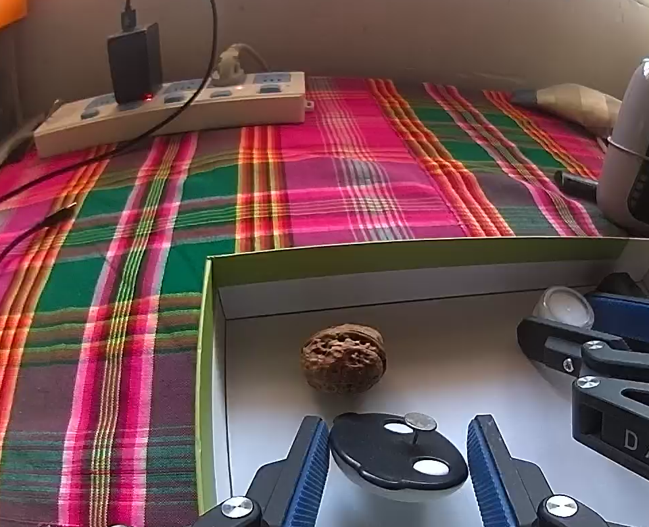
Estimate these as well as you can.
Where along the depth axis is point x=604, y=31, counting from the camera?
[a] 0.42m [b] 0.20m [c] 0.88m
a
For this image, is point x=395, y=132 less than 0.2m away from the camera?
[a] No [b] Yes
a
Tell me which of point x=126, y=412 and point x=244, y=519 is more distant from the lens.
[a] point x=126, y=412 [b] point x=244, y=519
a
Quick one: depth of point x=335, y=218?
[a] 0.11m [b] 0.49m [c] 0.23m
c
